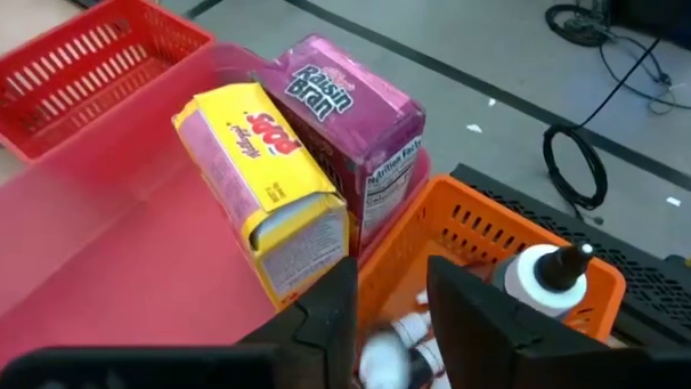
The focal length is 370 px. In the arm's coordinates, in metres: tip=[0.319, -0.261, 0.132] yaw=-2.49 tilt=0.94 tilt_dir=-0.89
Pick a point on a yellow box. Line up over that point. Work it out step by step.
Yellow box: pixel (268, 208)
Going straight down, the gripper lands at: (382, 345)
Offset right in the picture ≈ -0.038 m
Offset up in the picture ≈ 0.021 m
Picture right, in the arm's axes = (cos(yaw), sin(yaw)) = (cos(-2.49), sin(-2.49)) = (-0.795, -0.606)
Picture up, in the arm's axes = (-sin(yaw), cos(yaw)) = (0.606, -0.795)
Move = offset right × picture right + offset up × picture up = -0.038 × (-0.795, -0.606) + 0.021 × (0.606, -0.795) = (0.043, 0.006) m
New position = tip + move = (0.319, -0.261) + (0.043, 0.006) = (0.362, -0.255) m
Distance to move = √(0.043² + 0.006²) = 0.043 m
Lined up to begin with (within 0.02 m)? 0.043 ≥ 0.02, so no
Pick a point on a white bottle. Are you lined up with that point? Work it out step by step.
White bottle: pixel (545, 280)
Going straight down, the gripper lands at: (382, 345)
Offset right in the picture ≈ 0.060 m
Offset up in the picture ≈ 0.008 m
Picture right, in the arm's axes = (cos(yaw), sin(yaw)) = (cos(-2.49), sin(-2.49)) = (-0.795, -0.606)
Picture up, in the arm's axes = (-sin(yaw), cos(yaw)) = (0.606, -0.795)
Move = offset right × picture right + offset up × picture up = 0.060 × (-0.795, -0.606) + 0.008 × (0.606, -0.795) = (-0.043, -0.043) m
New position = tip + move = (0.319, -0.261) + (-0.043, -0.043) = (0.276, -0.304) m
Distance to move = √((-0.043)² + (-0.043)²) = 0.061 m
Lined up (within 0.02 m)? 0.061 ≥ 0.02, so no
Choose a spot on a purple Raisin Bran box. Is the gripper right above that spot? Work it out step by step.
Purple Raisin Bran box: pixel (352, 108)
Going straight down, the gripper lands at: (382, 345)
Offset right in the picture ≈ -0.012 m
Offset up in the picture ≈ 0.070 m
Picture right, in the arm's axes = (cos(yaw), sin(yaw)) = (cos(-2.49), sin(-2.49)) = (-0.795, -0.606)
Picture up, in the arm's axes = (-sin(yaw), cos(yaw)) = (0.606, -0.795)
Move = offset right × picture right + offset up × picture up = -0.012 × (-0.795, -0.606) + 0.070 × (0.606, -0.795) = (0.052, -0.048) m
New position = tip + move = (0.319, -0.261) + (0.052, -0.048) = (0.371, -0.309) m
Distance to move = √(0.052² + (-0.048)²) = 0.071 m
Lined up (within 0.02 m)? 0.071 ≥ 0.02, so no
